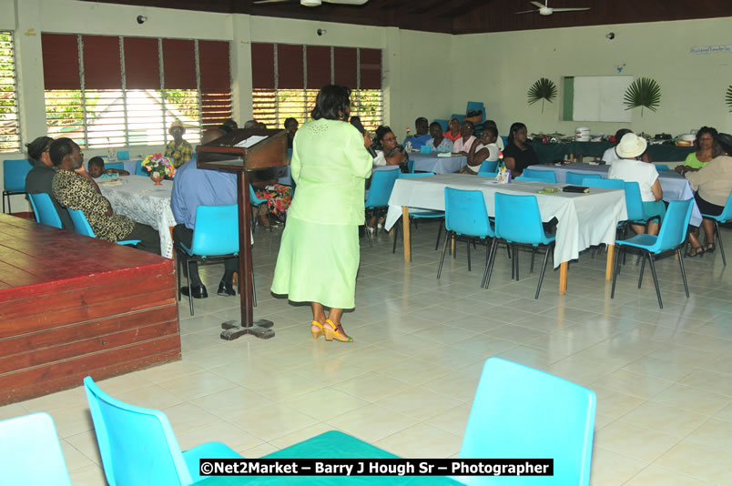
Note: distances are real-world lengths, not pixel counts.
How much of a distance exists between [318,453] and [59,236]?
148 inches

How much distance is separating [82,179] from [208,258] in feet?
3.51

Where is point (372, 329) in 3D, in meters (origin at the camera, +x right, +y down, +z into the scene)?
(0.05, 0.61, 5.11)

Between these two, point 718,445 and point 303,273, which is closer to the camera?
point 718,445

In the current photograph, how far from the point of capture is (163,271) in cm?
422

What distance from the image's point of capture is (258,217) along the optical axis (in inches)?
359

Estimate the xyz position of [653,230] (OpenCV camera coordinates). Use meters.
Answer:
(3.01, -0.13, 7.62)

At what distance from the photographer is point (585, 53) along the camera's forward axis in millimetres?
13195

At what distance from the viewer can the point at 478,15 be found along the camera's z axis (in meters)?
14.7

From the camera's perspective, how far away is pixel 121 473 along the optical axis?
191 cm

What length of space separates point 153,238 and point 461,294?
259cm

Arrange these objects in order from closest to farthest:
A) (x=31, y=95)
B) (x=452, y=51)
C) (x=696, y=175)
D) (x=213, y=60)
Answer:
(x=696, y=175) < (x=31, y=95) < (x=213, y=60) < (x=452, y=51)

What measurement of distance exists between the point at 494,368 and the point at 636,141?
5349 mm

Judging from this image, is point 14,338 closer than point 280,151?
Yes

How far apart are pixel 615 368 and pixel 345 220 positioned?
1856 millimetres

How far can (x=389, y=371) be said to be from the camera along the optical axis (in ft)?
14.1

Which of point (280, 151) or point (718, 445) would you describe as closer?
point (718, 445)

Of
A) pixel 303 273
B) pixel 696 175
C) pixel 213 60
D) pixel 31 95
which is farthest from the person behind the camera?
pixel 213 60

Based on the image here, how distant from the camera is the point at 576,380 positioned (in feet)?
13.6

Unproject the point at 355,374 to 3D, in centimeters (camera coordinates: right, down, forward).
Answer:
(-6, 77, 428)

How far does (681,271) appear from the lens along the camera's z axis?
21.0 feet

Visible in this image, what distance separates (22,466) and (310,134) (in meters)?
3.05

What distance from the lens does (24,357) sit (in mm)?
3758
